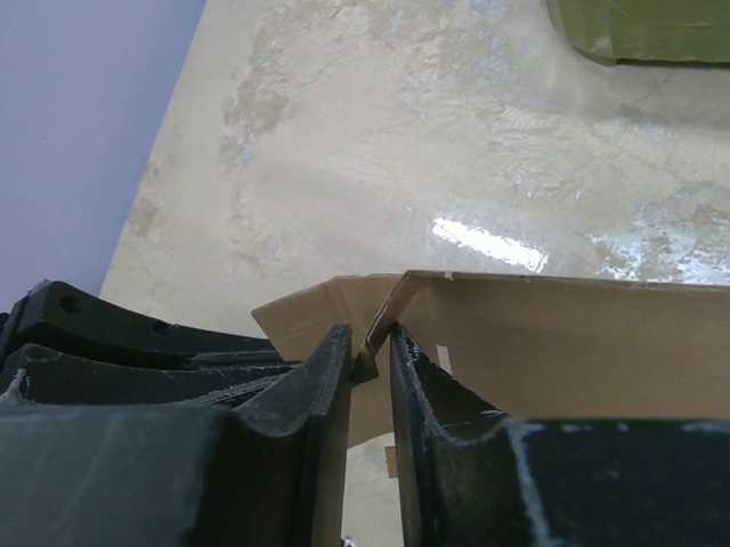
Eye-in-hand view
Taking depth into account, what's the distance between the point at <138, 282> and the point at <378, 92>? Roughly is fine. 0.33 m
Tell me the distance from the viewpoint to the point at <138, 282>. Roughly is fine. 0.50 m
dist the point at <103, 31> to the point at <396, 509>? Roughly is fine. 0.55 m
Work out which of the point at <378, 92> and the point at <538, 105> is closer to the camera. the point at <538, 105>
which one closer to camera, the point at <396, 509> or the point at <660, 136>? the point at <660, 136>
